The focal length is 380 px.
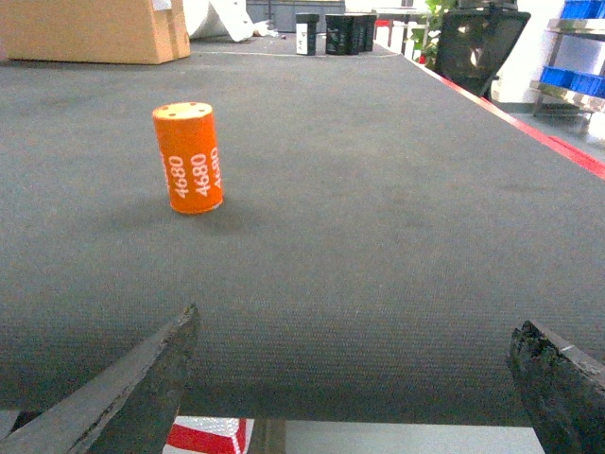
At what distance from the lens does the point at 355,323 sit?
0.228 meters

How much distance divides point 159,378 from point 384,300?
179 millimetres

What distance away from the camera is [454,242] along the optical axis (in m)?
0.291

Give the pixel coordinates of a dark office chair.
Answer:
(477,48)

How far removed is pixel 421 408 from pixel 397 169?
0.266m

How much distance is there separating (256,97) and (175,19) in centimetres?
65.4

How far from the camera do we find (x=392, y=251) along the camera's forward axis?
10.97 inches

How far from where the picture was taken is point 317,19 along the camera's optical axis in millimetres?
1317

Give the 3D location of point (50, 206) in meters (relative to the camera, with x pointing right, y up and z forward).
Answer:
(-0.224, 0.026, 0.328)

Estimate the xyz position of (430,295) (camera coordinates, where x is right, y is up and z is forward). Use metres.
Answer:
(0.078, -0.038, 0.243)

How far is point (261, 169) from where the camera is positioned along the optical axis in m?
0.409

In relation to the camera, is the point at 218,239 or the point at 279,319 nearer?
the point at 279,319

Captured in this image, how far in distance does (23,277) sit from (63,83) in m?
0.769

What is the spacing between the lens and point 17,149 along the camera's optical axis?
0.454 m

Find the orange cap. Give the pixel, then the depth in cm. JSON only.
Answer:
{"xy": [190, 157], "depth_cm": 29.8}

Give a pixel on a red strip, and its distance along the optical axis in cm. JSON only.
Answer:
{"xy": [539, 132], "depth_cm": 55.6}

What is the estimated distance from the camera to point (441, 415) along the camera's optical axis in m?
0.223

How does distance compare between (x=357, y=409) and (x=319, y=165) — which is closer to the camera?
(x=357, y=409)

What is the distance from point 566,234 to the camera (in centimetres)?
30.5

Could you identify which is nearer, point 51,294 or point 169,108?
point 51,294
